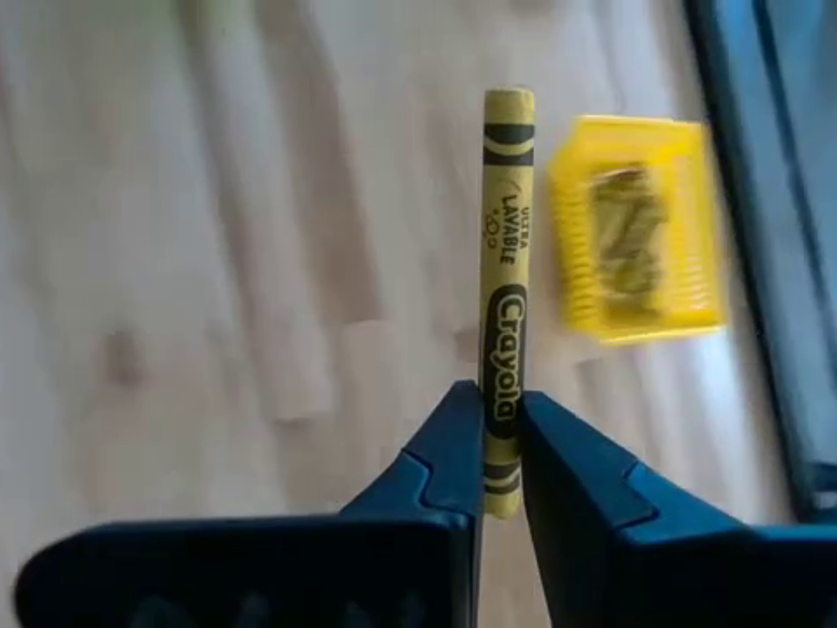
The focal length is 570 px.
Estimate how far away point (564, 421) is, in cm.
8.9
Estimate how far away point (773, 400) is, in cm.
49.9
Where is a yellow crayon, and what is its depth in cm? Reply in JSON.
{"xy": [510, 103], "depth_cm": 8.7}
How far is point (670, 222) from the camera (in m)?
0.440
